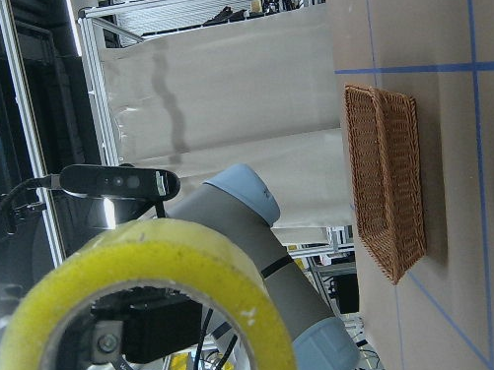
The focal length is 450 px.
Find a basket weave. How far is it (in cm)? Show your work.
Pixel: (382, 115)
Edge pixels: (378, 90), (396, 283)
Apparent size = √((396 − 378)² + (283 − 90)²) = 194 px
Actual size ≈ 31.8 cm
Depth = focal length × actual size / apparent size = 450 × 31.8 / 194 = 73.8 cm
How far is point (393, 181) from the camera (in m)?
0.74
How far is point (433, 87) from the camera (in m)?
0.65
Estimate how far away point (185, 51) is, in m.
1.88
